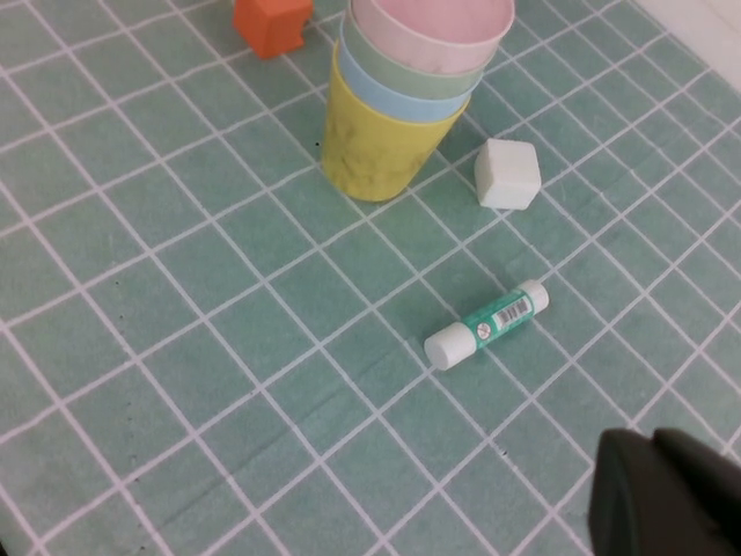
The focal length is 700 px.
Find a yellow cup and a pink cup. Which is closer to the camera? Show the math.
Yellow cup: pixel (374, 153), depth ≈ 38.1 cm
Pink cup: pixel (446, 37), depth ≈ 30.8 cm
Comparison: 30.8 < 38.1
Closer: pink cup
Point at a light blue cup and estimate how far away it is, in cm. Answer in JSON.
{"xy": [408, 109], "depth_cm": 34.7}
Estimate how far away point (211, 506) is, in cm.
32.7
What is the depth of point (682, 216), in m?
0.507
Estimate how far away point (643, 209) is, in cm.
49.9
